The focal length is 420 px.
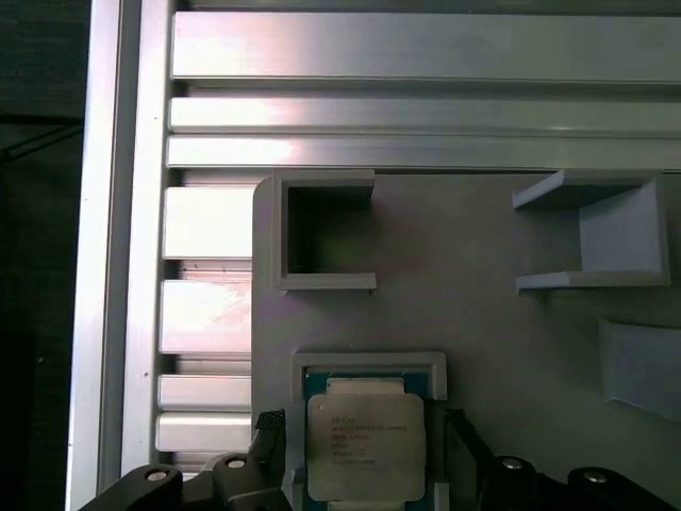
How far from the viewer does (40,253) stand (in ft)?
3.39

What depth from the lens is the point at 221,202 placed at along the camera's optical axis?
0.597ft

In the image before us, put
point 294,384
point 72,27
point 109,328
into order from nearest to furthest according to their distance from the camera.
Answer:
1. point 294,384
2. point 109,328
3. point 72,27

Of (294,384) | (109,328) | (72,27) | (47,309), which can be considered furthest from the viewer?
(72,27)

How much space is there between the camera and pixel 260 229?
0.579ft

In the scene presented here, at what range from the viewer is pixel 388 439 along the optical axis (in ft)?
0.50

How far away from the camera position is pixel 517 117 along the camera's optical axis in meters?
0.18

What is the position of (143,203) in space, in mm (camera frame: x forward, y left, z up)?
(182, 85, 24)

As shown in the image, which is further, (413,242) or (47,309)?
(47,309)

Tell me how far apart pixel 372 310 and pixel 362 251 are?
0.079ft

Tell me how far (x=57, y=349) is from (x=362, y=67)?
111.6cm

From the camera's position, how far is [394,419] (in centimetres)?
15.3

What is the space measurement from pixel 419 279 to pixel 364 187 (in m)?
0.05

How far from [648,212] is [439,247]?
0.07 metres

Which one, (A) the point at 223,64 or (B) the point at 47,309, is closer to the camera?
(A) the point at 223,64

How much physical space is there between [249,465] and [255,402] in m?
0.07

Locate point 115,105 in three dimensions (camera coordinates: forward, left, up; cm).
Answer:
(18.6, 9.9, 6.8)

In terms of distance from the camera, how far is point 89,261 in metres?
0.18

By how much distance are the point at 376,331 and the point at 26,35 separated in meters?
1.38

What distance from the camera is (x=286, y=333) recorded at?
0.560ft

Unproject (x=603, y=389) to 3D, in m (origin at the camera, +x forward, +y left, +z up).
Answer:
(0.168, -0.107, -0.052)

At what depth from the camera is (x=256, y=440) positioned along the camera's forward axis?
12.2 cm

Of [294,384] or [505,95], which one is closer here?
[294,384]
